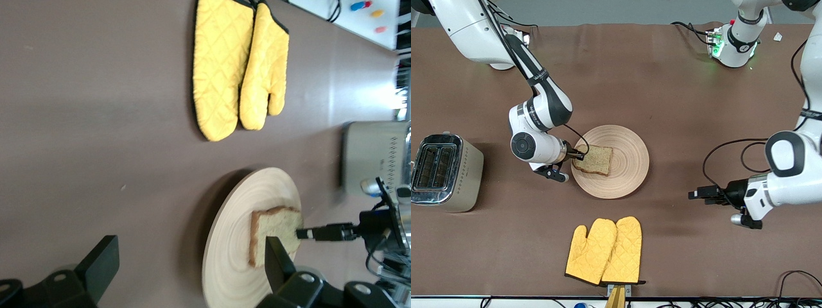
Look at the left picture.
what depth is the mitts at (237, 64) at About 423 mm.
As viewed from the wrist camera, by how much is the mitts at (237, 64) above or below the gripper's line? 196 mm up in the wrist view.
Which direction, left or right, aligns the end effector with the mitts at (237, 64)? Pretty sure it's right.
